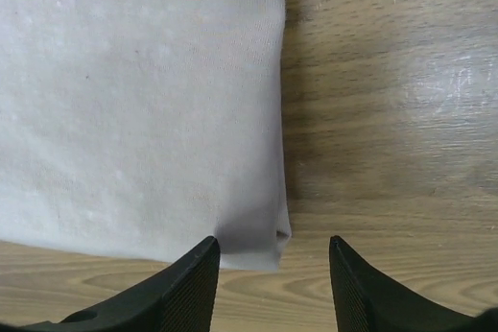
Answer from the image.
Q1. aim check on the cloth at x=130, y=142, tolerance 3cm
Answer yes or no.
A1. no

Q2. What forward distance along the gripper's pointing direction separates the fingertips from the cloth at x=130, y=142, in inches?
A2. Still 1.4in.

